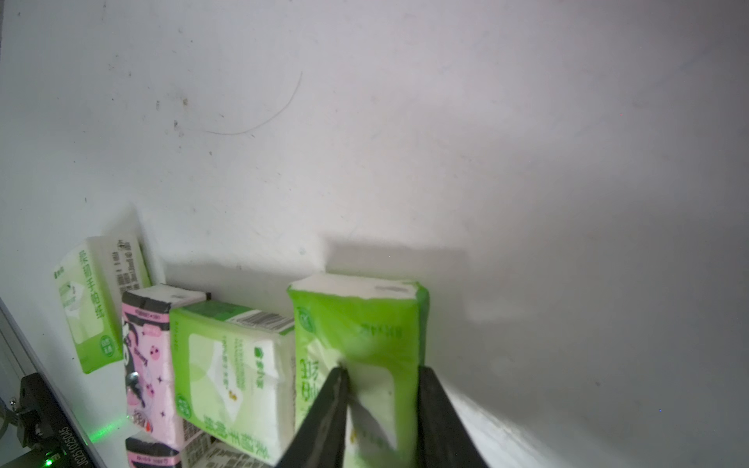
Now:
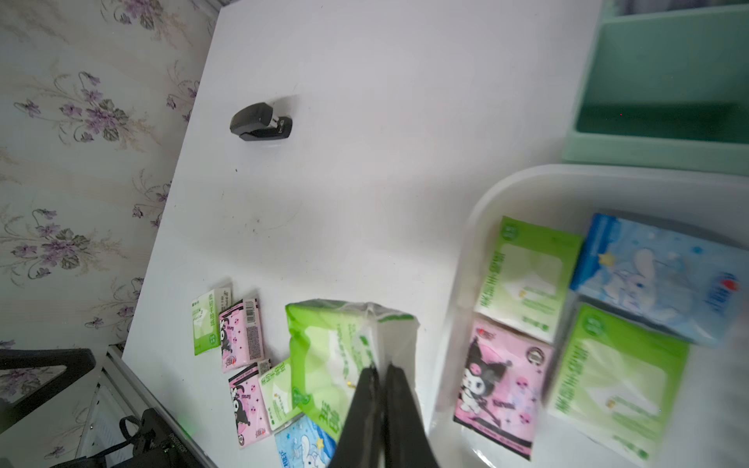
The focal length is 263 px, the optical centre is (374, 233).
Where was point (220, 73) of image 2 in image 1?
out of view
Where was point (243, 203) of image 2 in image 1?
[155, 42]
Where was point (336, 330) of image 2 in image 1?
moved
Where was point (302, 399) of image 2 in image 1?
moved
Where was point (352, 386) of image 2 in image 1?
moved
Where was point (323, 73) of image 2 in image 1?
out of view
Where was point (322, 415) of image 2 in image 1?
moved
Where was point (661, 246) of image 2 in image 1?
out of view
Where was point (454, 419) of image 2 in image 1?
out of view
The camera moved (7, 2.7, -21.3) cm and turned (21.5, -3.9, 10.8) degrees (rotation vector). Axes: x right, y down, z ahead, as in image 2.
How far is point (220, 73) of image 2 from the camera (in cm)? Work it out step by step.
Match in image 1: out of view, so can't triangulate
Depth by eye ≈ 49.6 cm
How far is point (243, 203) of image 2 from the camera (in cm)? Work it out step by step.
Match in image 1: (155, 42)
Lens distortion: small, but non-square pixels can throw off triangulation
Depth by eye ≈ 39.8 cm
